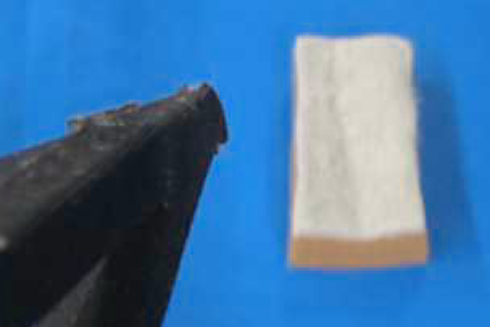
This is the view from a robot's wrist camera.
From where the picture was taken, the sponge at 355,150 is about 45 centimeters away.
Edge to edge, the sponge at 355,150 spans 6 centimeters.
